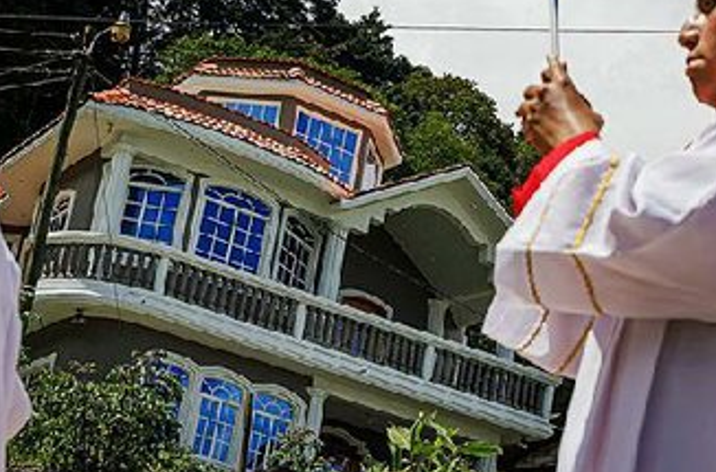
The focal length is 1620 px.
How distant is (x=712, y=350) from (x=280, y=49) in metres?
48.2

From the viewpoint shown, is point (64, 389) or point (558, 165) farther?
point (64, 389)

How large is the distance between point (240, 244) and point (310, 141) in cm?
455

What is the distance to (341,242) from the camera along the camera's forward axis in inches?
1074

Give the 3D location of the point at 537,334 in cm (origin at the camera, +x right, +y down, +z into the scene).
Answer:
(31, 17, 277)

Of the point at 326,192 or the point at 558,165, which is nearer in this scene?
the point at 558,165

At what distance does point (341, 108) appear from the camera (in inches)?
1212

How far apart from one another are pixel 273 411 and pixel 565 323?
22741mm

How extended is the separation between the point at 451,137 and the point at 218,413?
62.7ft

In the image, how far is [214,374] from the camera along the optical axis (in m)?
24.8

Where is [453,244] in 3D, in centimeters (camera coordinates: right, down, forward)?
(169, 16, 2867)

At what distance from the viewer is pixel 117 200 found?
2508cm

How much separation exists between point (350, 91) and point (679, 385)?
1135 inches

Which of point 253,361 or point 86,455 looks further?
point 253,361

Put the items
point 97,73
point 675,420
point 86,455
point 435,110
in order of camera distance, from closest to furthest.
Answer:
point 675,420
point 86,455
point 97,73
point 435,110

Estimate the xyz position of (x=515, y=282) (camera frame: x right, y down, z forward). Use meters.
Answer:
(0.24, 0.07, 2.52)

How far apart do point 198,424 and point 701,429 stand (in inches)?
899

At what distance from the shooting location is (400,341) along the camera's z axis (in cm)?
2672

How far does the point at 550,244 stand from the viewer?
8.04 ft

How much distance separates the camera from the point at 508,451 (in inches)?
1149

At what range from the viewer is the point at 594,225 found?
2.42 meters

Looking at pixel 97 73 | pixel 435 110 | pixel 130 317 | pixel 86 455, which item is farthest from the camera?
pixel 435 110

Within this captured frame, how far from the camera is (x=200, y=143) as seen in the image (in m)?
25.4
